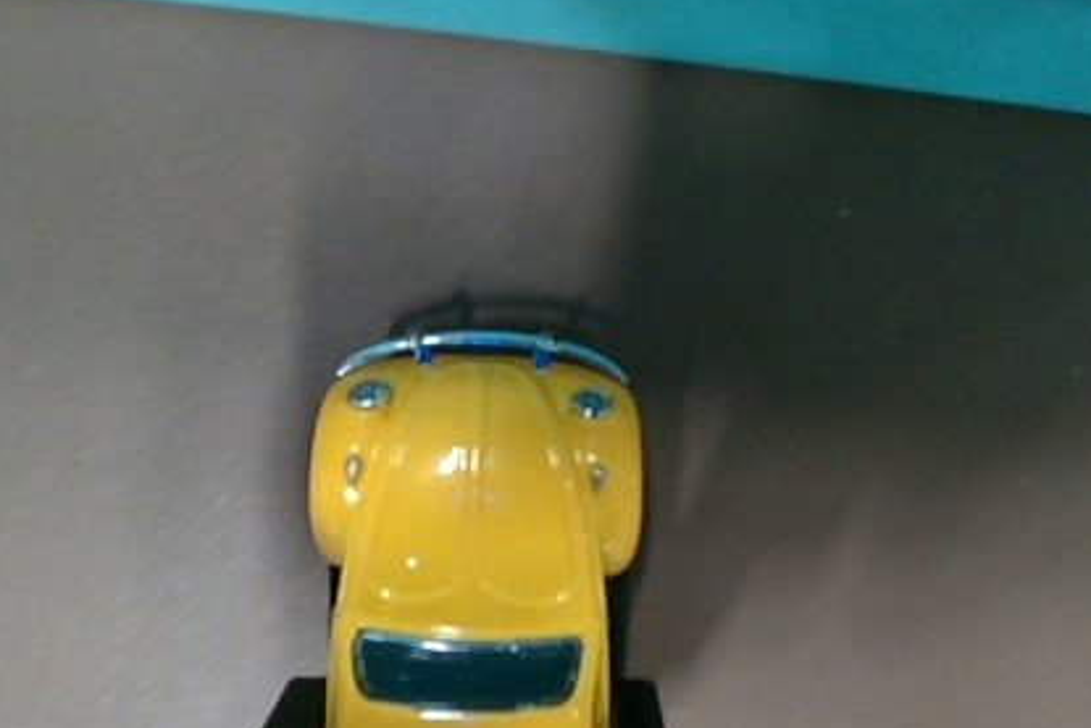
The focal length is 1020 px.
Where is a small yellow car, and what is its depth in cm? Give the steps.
Position in the image: (474, 469)
Opposite edges: (329, 664), (608, 660)
Size in pixels = sqrt((608 - 329)**2 + (664 - 660)**2) = 279 px
Real size ~ 3.8 cm
Distance from the camera = focal length * real size / size in pixels = 1020 * 3.8 / 279 = 13.9 cm
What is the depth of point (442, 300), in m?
0.170
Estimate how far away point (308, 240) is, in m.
0.168
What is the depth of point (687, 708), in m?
0.180
